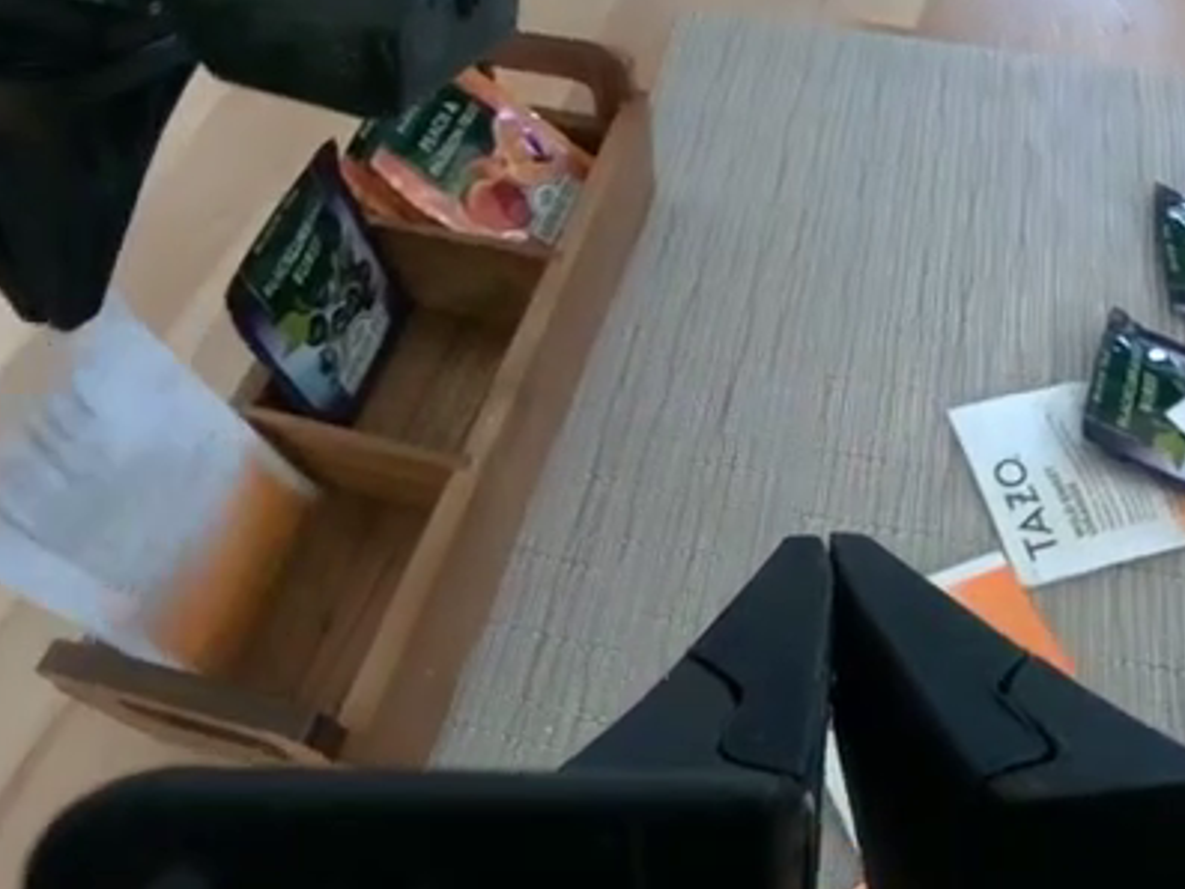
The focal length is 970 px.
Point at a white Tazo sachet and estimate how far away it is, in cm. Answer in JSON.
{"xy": [129, 505], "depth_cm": 23.2}
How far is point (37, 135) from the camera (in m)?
0.170
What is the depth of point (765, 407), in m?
0.329
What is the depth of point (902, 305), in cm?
35.6
